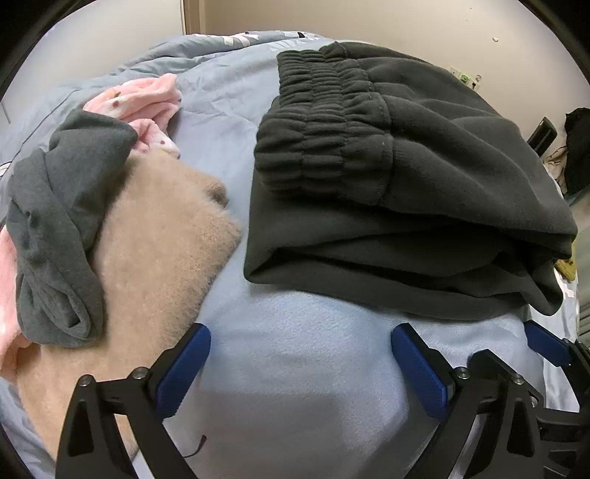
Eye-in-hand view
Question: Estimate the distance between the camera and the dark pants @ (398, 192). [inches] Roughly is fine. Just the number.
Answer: 3

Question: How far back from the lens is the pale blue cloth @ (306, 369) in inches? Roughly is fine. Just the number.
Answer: 3

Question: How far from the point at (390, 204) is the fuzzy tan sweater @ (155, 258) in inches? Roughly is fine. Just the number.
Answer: 5

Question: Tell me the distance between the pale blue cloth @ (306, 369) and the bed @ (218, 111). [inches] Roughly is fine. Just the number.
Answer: 13

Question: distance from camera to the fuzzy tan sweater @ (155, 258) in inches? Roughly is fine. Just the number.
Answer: 5

